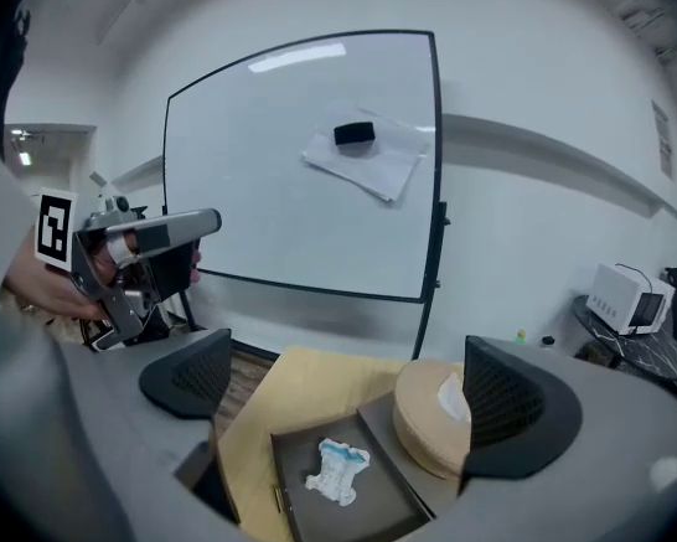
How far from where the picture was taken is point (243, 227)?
660 millimetres

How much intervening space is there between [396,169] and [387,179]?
38 mm

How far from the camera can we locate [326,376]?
1.514ft

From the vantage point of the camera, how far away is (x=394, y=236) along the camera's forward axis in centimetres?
53.8

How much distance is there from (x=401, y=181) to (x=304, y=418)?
63.0cm

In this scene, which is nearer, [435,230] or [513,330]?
[435,230]

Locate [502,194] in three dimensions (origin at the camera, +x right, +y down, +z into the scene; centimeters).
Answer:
(76.3, -34.1, 64.7)

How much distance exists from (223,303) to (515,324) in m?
1.97

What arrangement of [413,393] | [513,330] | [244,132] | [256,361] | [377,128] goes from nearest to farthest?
[413,393]
[377,128]
[244,132]
[513,330]
[256,361]

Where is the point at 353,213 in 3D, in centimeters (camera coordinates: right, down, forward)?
(4.6, -17.1, 54.4)

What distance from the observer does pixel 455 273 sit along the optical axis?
833 millimetres

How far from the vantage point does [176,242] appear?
131mm

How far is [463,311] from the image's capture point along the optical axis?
89.4 cm

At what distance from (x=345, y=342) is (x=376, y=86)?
1237 millimetres

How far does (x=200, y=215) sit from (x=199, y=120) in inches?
33.17

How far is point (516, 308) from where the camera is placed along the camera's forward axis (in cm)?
80.7

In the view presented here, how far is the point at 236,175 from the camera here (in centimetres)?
59.1

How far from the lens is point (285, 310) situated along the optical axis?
1.17m

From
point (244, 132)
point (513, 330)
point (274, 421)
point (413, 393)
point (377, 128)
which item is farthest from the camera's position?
point (513, 330)

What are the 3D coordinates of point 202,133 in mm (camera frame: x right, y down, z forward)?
(-573, -550, 561)

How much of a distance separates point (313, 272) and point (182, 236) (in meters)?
0.52

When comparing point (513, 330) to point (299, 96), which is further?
point (513, 330)

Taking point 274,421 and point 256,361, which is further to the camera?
point 256,361
